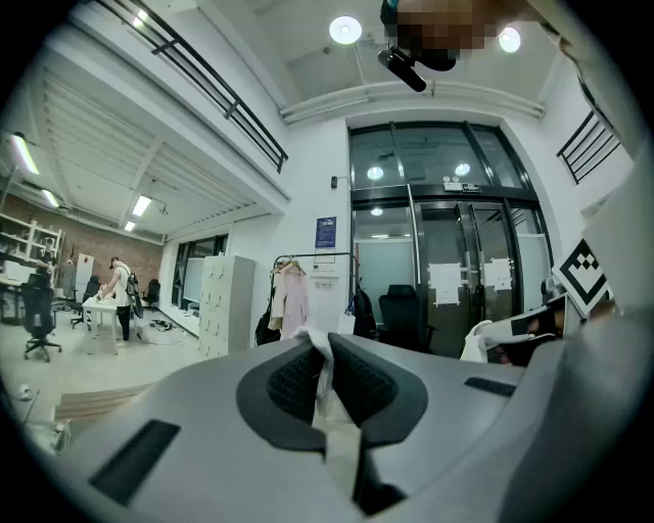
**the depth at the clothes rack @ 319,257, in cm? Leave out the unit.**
224.4

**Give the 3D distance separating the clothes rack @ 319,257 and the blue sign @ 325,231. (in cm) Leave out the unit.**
41.4

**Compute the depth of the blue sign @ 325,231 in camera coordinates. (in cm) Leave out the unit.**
229.3

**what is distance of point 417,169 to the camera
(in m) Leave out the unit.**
2.178

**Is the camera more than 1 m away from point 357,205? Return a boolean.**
True

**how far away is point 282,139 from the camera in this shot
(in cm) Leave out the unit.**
281.4

